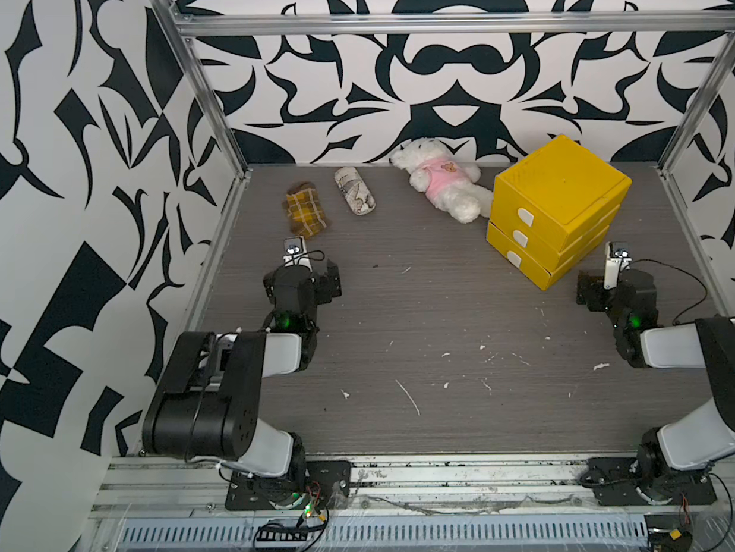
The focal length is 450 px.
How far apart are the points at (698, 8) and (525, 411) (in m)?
0.893
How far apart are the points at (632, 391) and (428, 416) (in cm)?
39.6
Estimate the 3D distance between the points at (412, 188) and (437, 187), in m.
0.059
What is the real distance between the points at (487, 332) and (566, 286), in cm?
21.5
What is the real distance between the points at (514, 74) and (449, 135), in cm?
23.6
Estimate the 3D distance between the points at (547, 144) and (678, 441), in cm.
58.4
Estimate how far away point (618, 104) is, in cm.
113.5
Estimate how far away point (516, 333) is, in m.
0.930
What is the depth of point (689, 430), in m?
0.602
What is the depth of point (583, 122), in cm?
118.0
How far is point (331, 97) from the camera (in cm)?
110.7
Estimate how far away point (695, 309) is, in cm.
72.8
